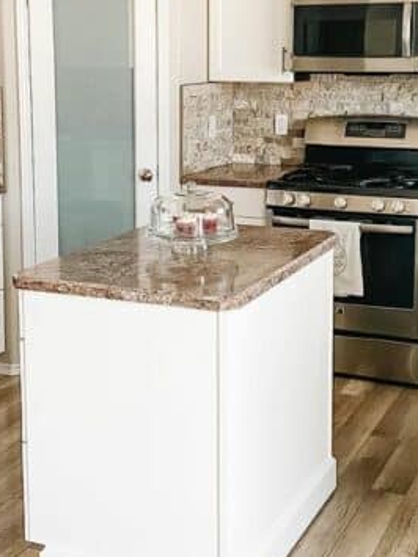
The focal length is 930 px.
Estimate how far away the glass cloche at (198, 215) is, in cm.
295.1
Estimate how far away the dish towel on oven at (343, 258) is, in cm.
438.3
